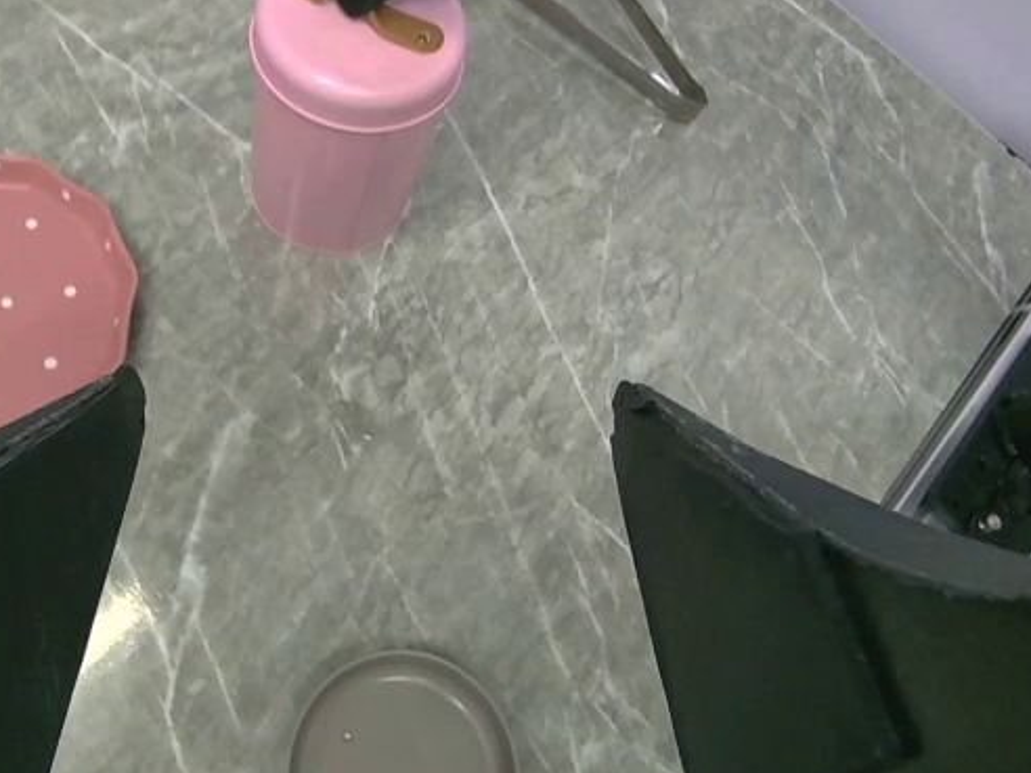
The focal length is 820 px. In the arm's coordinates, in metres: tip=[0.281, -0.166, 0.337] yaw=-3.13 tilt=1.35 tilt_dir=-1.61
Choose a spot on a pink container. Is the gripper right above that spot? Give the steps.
Pink container: pixel (353, 103)
Where the gripper would land: (278, 599)
Gap right in the image ≈ 0.009 m
Gap up in the image ≈ 0.200 m
Image right, in the arm's axes = (cos(yaw), sin(yaw)) = (cos(-3.13), sin(-3.13)) = (-1.000, -0.012)
Image up, in the arm's axes = (-sin(yaw), cos(yaw)) = (0.012, -1.000)
Move = gap right * image right + gap up * image up = 0.009 * (-1.000, -0.012) + 0.200 * (0.012, -1.000) = (-0.007, -0.200) m
Target = tip + move = (0.281, -0.166) + (-0.007, -0.200) = (0.274, -0.366) m
Length of the move = sqrt((-0.007)^2 + (-0.200)^2) = 0.200 m
Lined up (within 0.02 m)? 0.200 >= 0.02, so no
